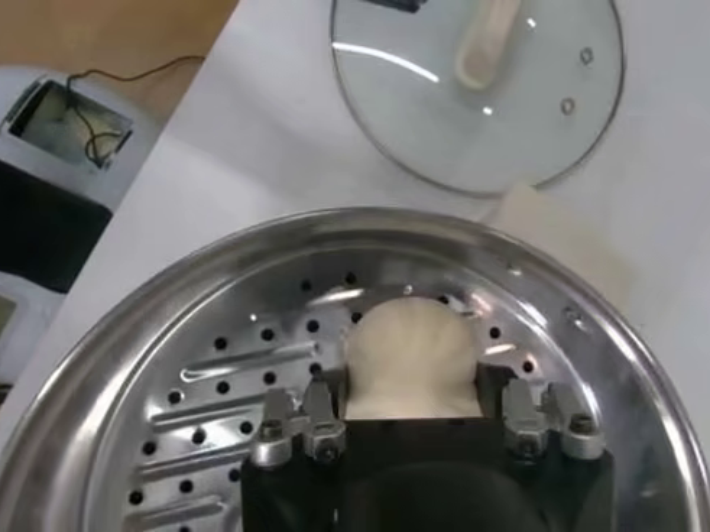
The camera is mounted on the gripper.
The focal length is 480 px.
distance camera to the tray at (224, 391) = 0.276 m
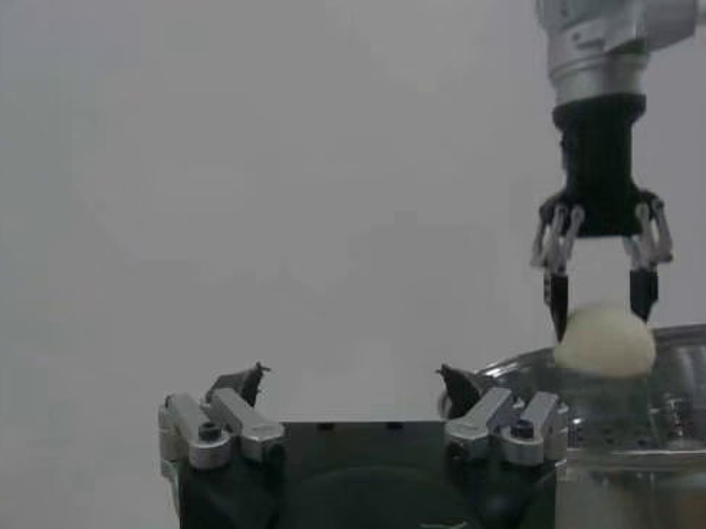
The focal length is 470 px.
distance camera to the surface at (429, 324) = 0.640 m
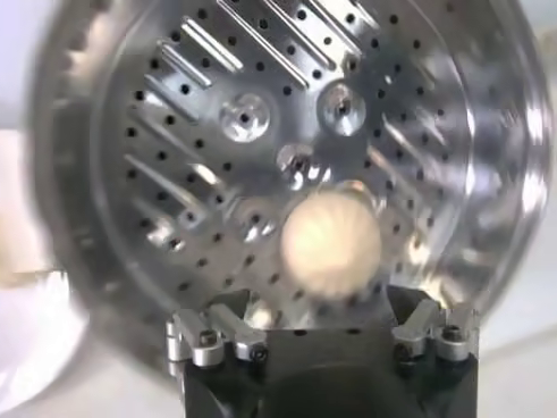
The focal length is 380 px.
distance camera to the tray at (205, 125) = 0.263 m
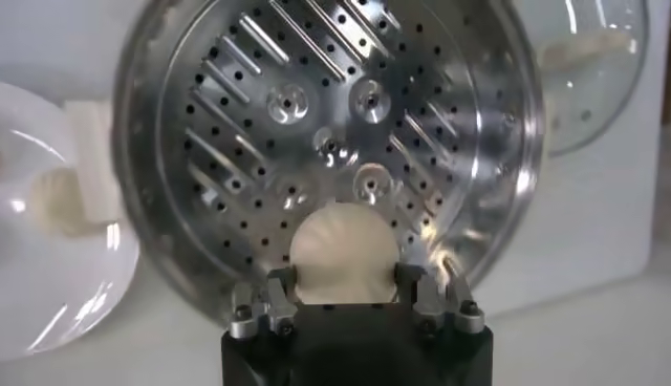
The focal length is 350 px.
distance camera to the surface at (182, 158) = 0.276 m
